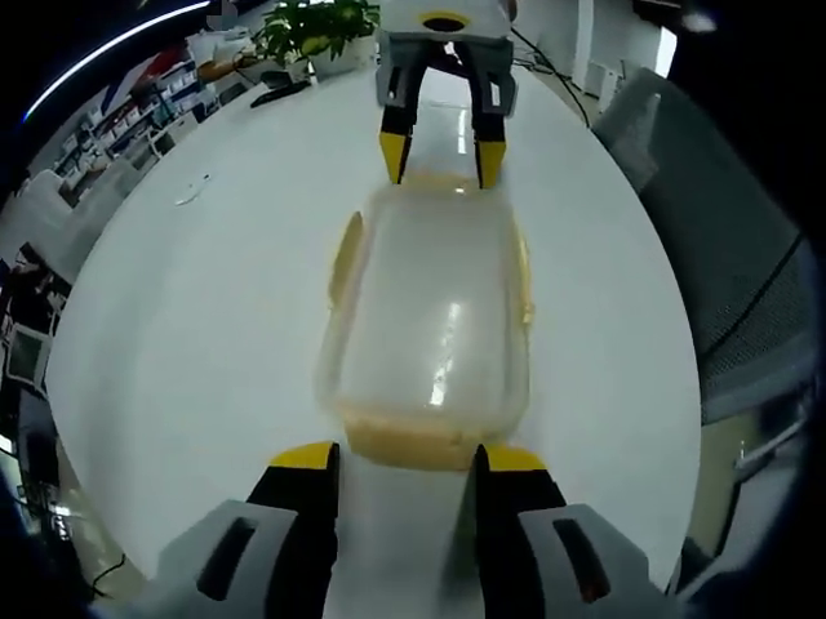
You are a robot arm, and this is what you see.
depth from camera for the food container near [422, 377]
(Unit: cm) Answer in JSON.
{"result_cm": 14.0}
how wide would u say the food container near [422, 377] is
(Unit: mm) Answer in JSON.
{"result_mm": 117}
